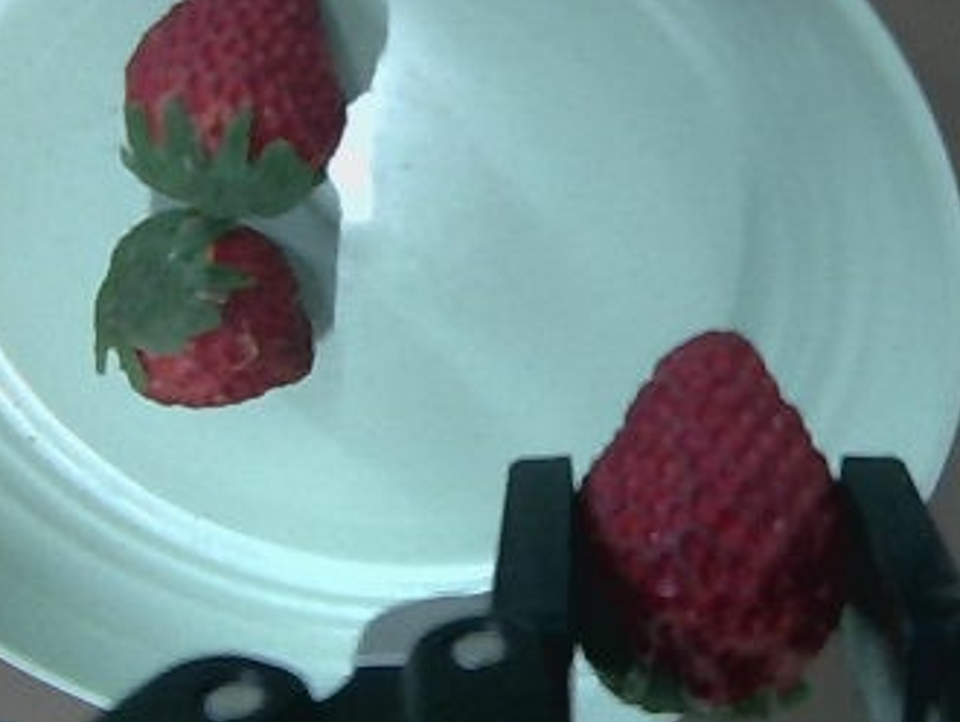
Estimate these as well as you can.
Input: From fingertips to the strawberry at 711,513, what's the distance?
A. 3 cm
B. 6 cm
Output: A. 3 cm
